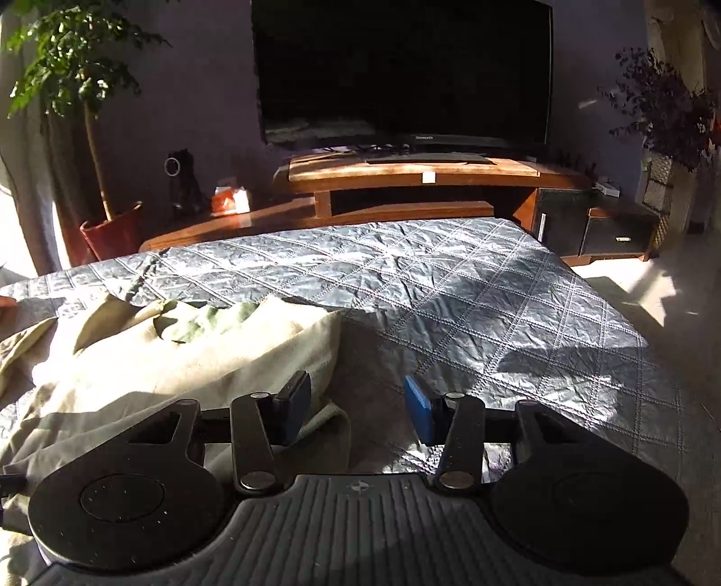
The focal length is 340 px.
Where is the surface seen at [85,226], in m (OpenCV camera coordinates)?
(-0.967, -0.273, 0.871)

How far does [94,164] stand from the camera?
82.2cm

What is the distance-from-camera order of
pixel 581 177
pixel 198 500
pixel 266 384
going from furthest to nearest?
pixel 581 177 → pixel 266 384 → pixel 198 500

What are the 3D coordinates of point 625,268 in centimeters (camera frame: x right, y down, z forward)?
(124.9, -16.5, 121.1)

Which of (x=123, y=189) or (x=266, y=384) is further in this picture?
(x=123, y=189)

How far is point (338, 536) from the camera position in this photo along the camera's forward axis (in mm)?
43

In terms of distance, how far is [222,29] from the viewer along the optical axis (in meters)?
0.79

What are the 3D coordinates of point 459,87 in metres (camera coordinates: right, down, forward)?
(0.332, -0.720, 0.918)

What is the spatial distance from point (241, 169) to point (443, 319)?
1.05m

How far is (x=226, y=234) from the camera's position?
0.95 metres

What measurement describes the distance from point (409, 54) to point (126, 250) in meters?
1.13

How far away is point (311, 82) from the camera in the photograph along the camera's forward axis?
0.86 meters

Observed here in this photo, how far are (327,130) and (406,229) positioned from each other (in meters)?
0.65

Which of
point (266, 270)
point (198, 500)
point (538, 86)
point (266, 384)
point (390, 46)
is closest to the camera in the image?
point (198, 500)

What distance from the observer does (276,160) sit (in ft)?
3.64

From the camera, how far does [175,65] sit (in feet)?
2.69

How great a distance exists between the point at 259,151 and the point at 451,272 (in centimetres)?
95.8

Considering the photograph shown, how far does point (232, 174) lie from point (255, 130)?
7.25 inches

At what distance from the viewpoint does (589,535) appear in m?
0.04

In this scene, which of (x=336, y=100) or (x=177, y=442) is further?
(x=336, y=100)

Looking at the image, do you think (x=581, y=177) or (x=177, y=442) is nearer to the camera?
(x=177, y=442)

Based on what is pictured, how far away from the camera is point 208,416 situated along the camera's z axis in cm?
8.4

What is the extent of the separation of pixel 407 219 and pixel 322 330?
0.79m
